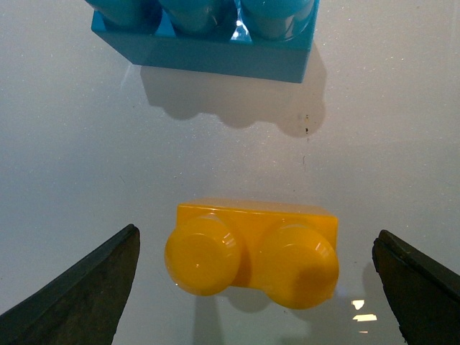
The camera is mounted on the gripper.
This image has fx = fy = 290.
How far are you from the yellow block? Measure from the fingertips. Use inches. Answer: 0.5 inches.
